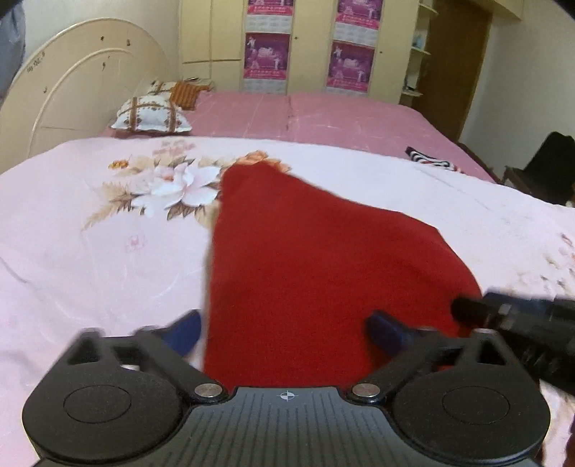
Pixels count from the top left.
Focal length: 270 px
Depth-wise, the point at (x=390, y=160) exceeds the point at (x=266, y=334) by 26.1cm.
Looking through the camera, the point at (x=355, y=165) is about 35.0cm away.
The point at (x=417, y=78) has a depth from the camera of 221.6cm.
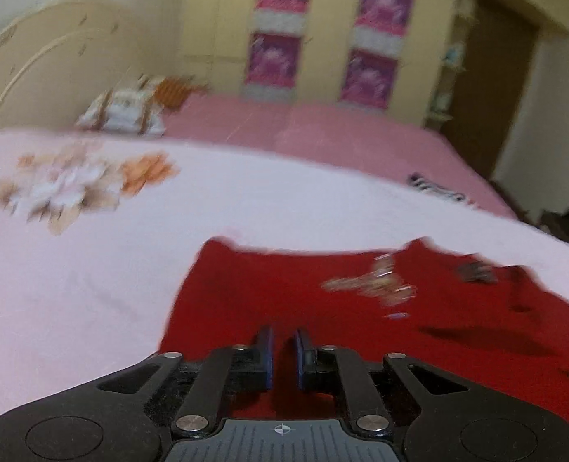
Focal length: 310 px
Depth-wise, the point at (x=156, y=313) exceeds the point at (x=316, y=439) by 10.3cm.
Looking through the camera, the point at (x=409, y=347) is about 14.3cm away.
The point at (x=411, y=208) has a depth from the camera of 29.9cm.
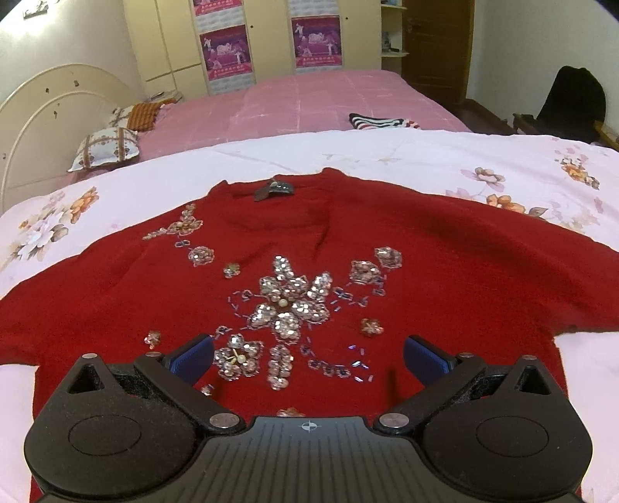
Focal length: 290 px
Depth-wise, the point at (x=102, y=98) exceeds the point at (x=292, y=109) by 19.2cm.
Looking through the camera, the point at (x=348, y=269) is about 21.2cm away.
The point at (x=453, y=292) has a depth from the camera of 19.1cm.
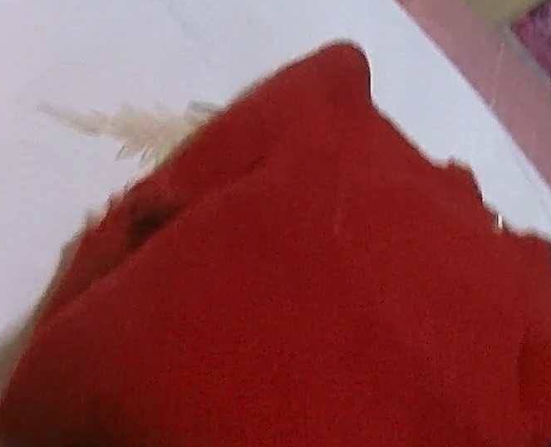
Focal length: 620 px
Depth-wise, the point at (x=497, y=103) exceeds the point at (x=285, y=19) by 100.5cm.
Looking through the camera, the point at (x=254, y=208) is about 14.7cm away.
The point at (x=129, y=384) has a depth from the camera of 10.1cm.
